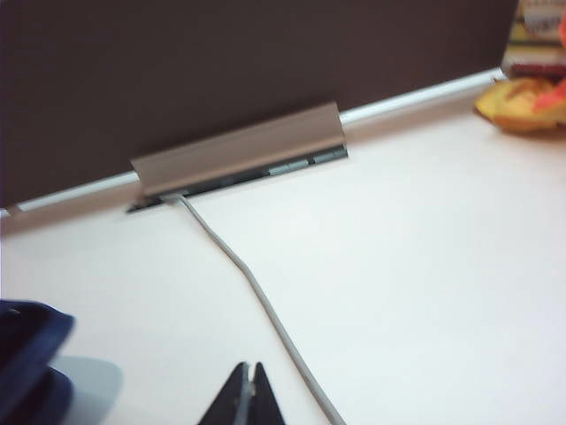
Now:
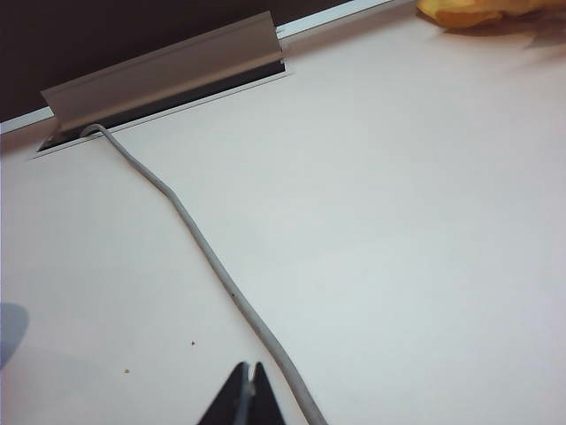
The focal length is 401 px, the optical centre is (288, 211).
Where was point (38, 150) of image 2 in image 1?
[123, 212]
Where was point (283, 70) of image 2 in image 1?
[346, 156]
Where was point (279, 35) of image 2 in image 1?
[343, 121]
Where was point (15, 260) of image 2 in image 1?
[107, 318]
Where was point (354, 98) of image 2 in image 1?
[414, 191]
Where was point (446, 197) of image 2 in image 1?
[506, 303]
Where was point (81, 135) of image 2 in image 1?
[163, 202]
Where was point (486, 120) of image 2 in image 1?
[544, 228]
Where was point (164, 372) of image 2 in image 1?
out of view
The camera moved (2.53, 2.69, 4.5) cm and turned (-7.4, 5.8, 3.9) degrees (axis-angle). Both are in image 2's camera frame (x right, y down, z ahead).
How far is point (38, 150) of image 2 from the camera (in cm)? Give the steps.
Match in image 1: (123, 212)
Lens distortion: small
Without the rotation = (123, 212) rotated by (7.4, -5.8, -3.9) degrees = (71, 172)
Disparity in x = 71 - 38 = 33 px
Pixels from centre = 71 - 288 = -217 px
Depth = (focal length × move right - pixels from centre × move ahead) / disparity = (401 × 2.53 - (-217) × 4.5) / 33 = (1014.53 - (-976.5)) / 33 = 1991.03 / 33 = 60.3 cm
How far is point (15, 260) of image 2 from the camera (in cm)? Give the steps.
Match in image 1: (107, 318)
Lens distortion: small
Without the rotation = (107, 318) rotated by (7.4, -5.8, -3.9) degrees = (68, 282)
Disparity in x = 68 - 15 = 53 px
Pixels from centre = 68 - 288 = -220 px
Depth = (focal length × move right - pixels from centre × move ahead) / disparity = (401 × 2.53 - (-220) × 4.5) / 53 = (1014.53 - (-990)) / 53 = 2004.53 / 53 = 37.8 cm
